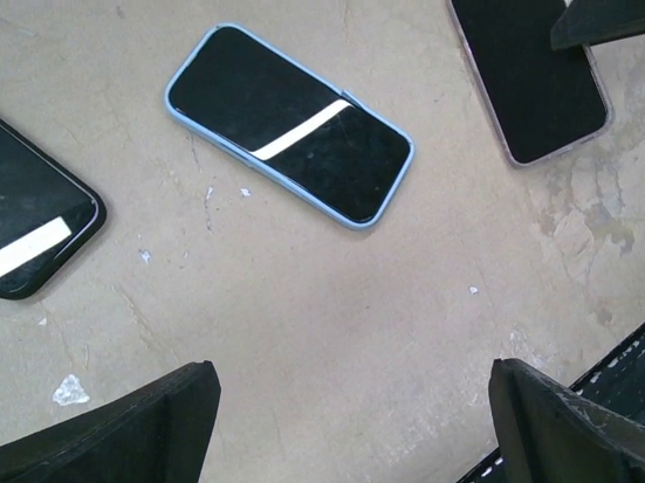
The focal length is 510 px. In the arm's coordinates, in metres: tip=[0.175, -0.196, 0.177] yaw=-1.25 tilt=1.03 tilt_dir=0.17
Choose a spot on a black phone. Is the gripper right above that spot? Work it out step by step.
Black phone: at (537, 81)
Where the gripper would land: (299, 374)
Error right in the picture ≈ 0.166 m
Error up in the picture ≈ 0.215 m
Picture right, in the arm's axes = (cos(yaw), sin(yaw)) = (cos(-1.25), sin(-1.25)) = (0.315, -0.949)
Picture up, in the arm's axes = (-sin(yaw), cos(yaw)) = (0.949, 0.315)
Move = error right × picture right + error up × picture up = 0.166 × (0.315, -0.949) + 0.215 × (0.949, 0.315) = (0.256, -0.090) m
Goal = tip + move = (0.175, -0.196) + (0.256, -0.090) = (0.431, -0.286) m
Distance to move = √(0.256² + (-0.090)²) = 0.271 m
Lined up (within 0.02 m)? 0.271 ≥ 0.02, so no
